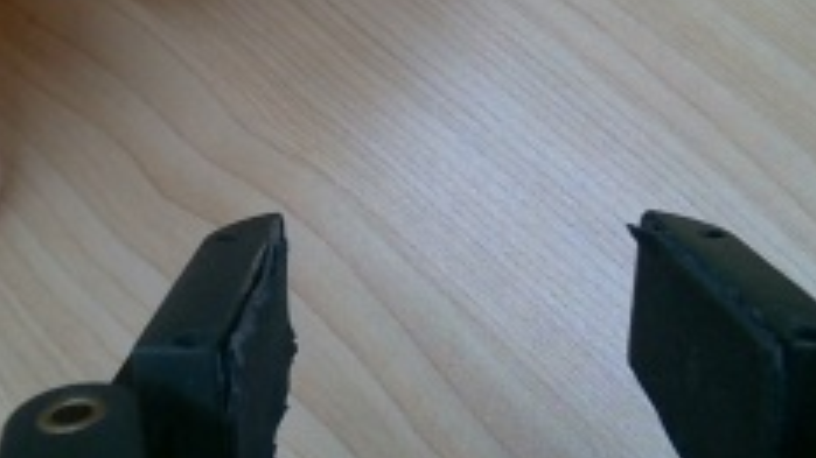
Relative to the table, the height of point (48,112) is zero centimetres.
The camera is eighteen centimetres above the table.
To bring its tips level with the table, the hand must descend seven centimetres.
